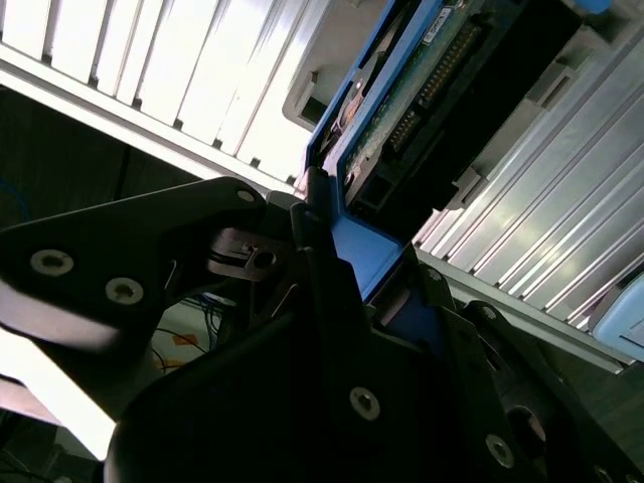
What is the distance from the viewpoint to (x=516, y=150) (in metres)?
0.386

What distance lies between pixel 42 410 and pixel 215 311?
52.63 inches

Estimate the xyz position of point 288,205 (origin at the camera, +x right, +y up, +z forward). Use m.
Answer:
(-0.010, 0.010, 0.125)

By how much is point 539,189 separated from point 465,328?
0.372 metres

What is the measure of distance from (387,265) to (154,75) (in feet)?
1.042

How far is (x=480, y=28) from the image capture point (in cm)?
10.5

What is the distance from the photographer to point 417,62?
129 mm

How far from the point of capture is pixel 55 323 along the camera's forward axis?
64mm

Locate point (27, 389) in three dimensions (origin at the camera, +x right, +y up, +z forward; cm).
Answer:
(-5.6, -2.9, 7.6)

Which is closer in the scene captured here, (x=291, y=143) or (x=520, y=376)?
(x=520, y=376)

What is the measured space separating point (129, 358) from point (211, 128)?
341mm

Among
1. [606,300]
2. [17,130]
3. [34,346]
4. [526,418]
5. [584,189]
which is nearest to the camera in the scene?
[34,346]

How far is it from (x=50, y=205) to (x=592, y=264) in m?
1.505

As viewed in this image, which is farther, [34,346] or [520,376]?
[520,376]

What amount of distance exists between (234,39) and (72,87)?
155mm

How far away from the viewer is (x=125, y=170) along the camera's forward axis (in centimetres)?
124.6

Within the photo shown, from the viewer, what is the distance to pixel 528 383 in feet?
0.333

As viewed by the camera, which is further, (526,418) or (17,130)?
(17,130)

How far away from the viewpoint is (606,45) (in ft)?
0.978

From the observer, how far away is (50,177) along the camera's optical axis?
1270 millimetres

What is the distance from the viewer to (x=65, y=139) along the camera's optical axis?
1199mm

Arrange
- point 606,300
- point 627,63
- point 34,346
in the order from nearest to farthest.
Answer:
1. point 34,346
2. point 627,63
3. point 606,300

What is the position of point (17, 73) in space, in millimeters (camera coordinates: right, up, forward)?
(-270, 147, 350)
